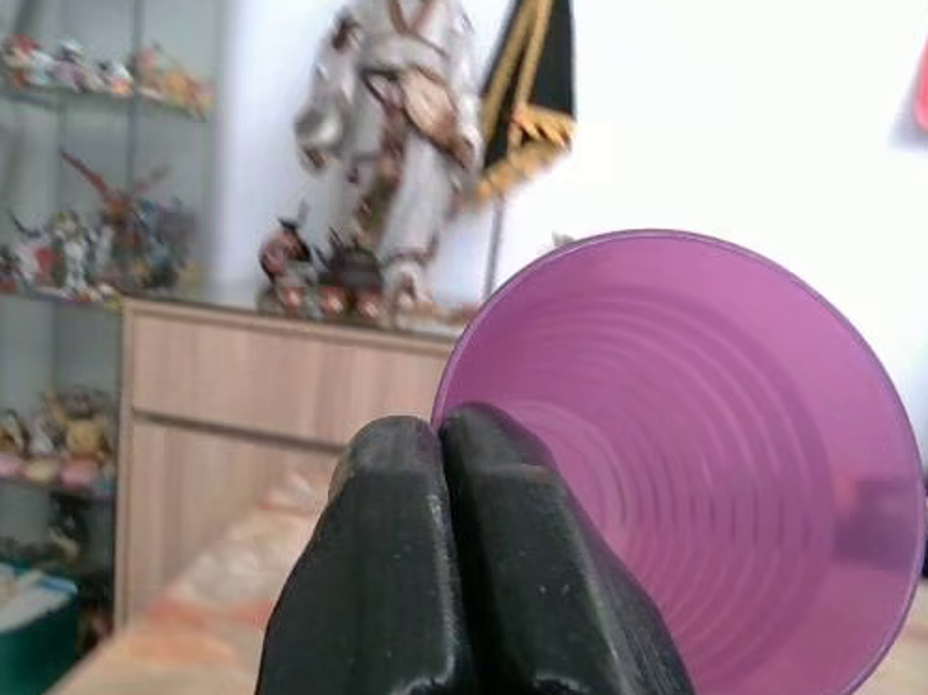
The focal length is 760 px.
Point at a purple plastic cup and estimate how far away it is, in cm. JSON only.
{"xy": [718, 418], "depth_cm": 14.1}
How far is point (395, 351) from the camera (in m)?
1.003
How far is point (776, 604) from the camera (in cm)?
12.6
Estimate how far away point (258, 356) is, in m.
1.053
